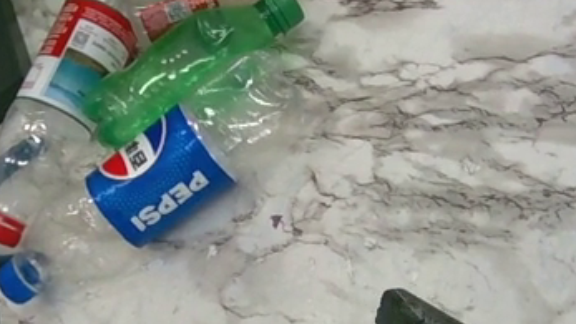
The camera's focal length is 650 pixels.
Input: To withdraw sideways from the green bottle at pixel 135,97, should the gripper move to the left or to the right?
Output: right
Input: How should the blue-capped Pepsi bottle at pixel 88,238 be displaced, using the camera's left/right, up/down and forward/back directions, so that it sits where the green bottle at pixel 135,97 is? (in centimetres) Count right and up and forward as positive.
Output: [3.7, 9.4, -3.7]
